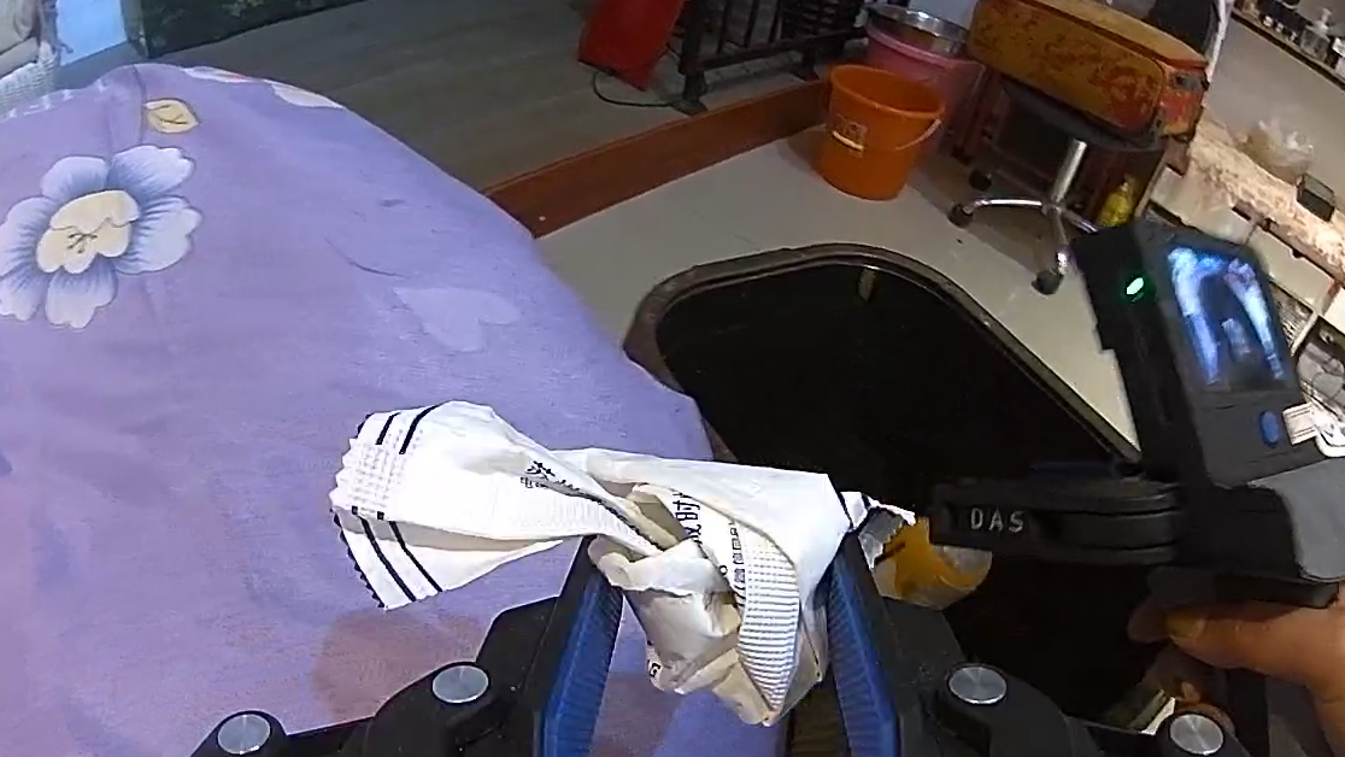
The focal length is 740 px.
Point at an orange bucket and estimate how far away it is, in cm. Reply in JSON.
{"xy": [886, 115], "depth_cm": 160.4}
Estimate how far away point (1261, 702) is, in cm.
14.3
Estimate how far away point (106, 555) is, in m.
0.162
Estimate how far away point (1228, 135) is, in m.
1.627
